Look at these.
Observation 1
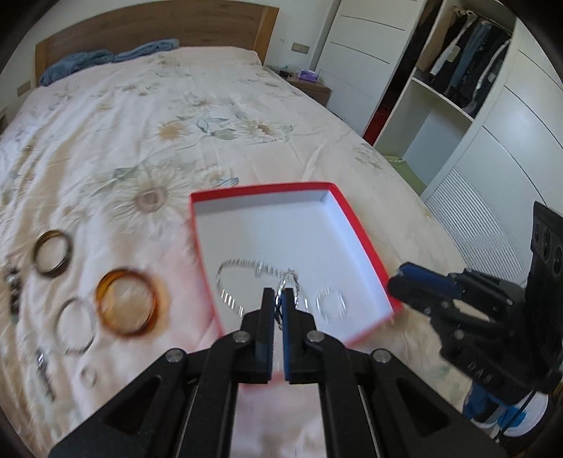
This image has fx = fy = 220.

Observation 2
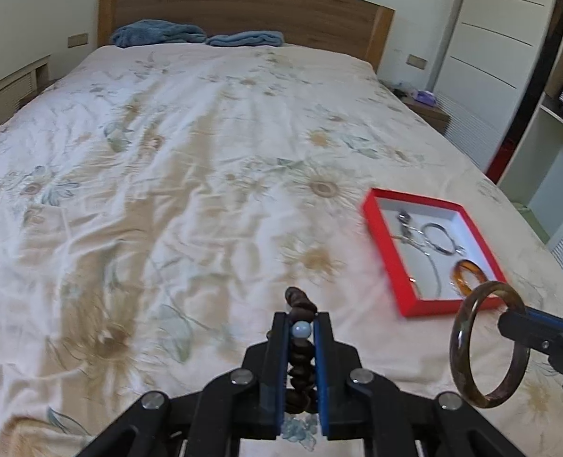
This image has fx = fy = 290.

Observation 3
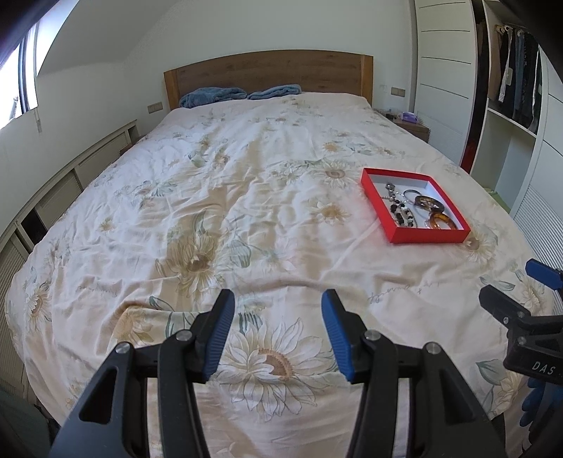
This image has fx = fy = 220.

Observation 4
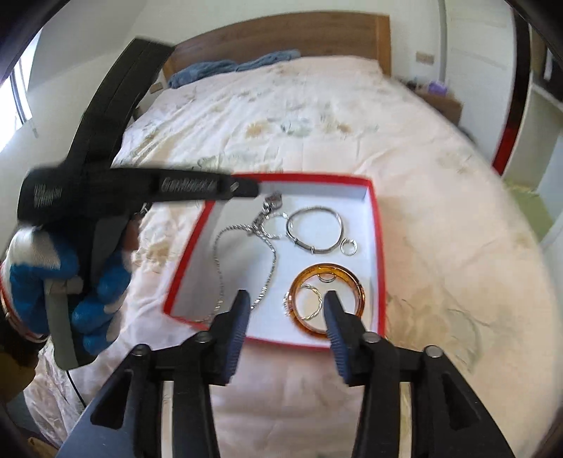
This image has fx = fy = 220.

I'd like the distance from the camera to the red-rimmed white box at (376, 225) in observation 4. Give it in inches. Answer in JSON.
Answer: {"answer_in": 8.5}
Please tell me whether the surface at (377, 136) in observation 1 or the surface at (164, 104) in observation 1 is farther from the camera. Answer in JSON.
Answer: {"answer": "surface at (377, 136) in observation 1"}
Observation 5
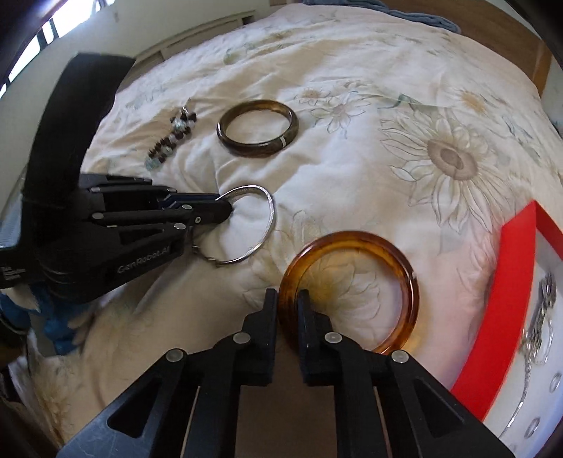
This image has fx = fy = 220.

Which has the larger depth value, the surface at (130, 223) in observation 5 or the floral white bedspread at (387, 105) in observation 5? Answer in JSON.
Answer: {"answer": "floral white bedspread at (387, 105) in observation 5"}
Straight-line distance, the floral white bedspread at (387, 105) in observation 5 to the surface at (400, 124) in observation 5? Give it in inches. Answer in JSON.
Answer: {"answer_in": 1.5}
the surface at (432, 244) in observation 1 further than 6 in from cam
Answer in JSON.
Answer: {"answer": true}
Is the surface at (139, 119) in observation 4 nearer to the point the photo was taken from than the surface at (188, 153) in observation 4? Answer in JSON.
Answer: {"answer": false}
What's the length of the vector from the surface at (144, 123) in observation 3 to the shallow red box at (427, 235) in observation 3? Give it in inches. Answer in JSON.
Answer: {"answer_in": 94.9}
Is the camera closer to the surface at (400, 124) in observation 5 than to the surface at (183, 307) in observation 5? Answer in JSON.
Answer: {"answer": false}
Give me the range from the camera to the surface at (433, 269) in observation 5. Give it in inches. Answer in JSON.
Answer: {"answer_in": 4.0}
